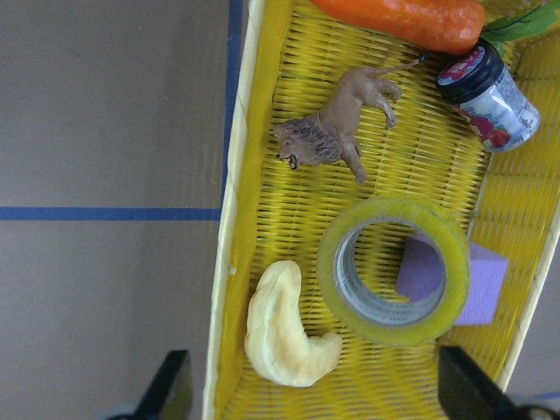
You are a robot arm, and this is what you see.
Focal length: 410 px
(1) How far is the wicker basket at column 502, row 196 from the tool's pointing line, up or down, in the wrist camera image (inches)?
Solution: up: 2.0 inches
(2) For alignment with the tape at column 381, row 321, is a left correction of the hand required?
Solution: no
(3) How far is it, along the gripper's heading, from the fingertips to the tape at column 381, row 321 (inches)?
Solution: ~4.9 inches
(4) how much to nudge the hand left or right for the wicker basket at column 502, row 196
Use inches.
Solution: right: 6.9 inches
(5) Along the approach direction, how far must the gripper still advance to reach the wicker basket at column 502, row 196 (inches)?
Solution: ~7.6 inches
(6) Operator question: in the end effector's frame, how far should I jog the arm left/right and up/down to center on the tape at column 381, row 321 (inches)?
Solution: right: 2.3 inches, down: 1.3 inches
